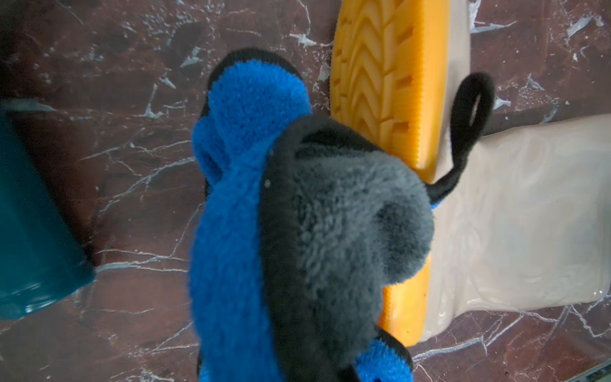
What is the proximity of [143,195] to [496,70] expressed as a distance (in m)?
0.304

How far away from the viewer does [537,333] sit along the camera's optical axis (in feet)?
0.769

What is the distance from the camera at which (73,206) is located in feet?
0.455

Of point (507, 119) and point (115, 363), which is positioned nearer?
point (115, 363)

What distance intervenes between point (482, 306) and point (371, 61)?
232 mm

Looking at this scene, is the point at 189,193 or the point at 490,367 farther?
the point at 490,367

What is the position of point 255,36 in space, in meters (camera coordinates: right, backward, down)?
(-0.034, -0.150, -0.101)

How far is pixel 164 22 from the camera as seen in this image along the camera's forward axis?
0.455ft

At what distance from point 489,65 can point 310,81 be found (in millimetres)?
165

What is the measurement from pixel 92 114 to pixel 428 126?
0.195 meters

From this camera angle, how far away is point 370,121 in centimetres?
11.5

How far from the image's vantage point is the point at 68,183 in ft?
0.449

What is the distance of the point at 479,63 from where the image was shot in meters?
0.187

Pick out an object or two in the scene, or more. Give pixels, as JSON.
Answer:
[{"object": "cloth", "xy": [251, 166]}]

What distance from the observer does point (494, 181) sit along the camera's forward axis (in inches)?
6.52

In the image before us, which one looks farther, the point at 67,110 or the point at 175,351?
the point at 175,351

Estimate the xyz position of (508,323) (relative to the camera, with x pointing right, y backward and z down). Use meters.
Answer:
(0.214, -0.224, 0.131)

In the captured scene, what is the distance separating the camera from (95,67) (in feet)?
0.439
